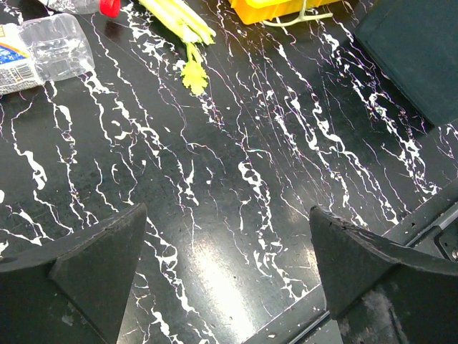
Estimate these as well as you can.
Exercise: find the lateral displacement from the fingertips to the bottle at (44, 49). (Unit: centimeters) 21.7 centimeters left
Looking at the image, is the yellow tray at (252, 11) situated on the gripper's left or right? right
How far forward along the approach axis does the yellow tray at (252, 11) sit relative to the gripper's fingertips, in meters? ~0.431 meters
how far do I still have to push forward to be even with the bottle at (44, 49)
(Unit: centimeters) ~23.7 centimeters
